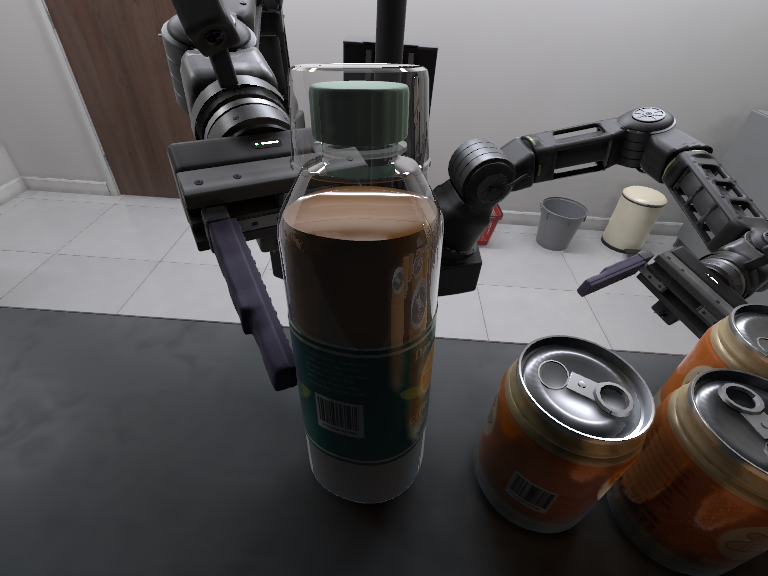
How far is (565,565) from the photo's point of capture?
0.205 meters

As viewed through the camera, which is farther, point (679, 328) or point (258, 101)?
point (679, 328)

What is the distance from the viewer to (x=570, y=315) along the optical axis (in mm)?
2106

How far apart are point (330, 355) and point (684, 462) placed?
16.1 cm

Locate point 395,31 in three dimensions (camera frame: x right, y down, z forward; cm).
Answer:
(2.0, -45.3, 70.4)

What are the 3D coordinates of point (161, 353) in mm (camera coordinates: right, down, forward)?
(-166, 49, 296)

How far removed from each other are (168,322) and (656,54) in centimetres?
277.8

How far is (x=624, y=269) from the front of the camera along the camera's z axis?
491 mm

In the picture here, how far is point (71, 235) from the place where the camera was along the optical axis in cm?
242.2

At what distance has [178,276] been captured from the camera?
2.176 meters

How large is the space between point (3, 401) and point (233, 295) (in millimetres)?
191

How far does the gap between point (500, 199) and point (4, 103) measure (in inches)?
127.18

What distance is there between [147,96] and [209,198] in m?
2.790

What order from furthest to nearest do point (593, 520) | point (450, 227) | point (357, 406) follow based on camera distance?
point (450, 227), point (593, 520), point (357, 406)

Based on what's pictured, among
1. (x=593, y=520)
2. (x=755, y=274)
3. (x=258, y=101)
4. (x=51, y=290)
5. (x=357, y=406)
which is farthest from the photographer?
(x=51, y=290)

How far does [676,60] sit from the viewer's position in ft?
7.101

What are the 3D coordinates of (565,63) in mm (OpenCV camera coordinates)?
(1001, -1238, 2197)

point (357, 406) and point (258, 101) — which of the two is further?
point (258, 101)

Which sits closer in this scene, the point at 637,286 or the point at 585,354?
the point at 585,354

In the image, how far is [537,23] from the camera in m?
2.088

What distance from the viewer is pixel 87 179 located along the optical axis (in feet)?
9.081

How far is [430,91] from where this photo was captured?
863 mm

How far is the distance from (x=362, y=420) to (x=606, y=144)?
79.0cm
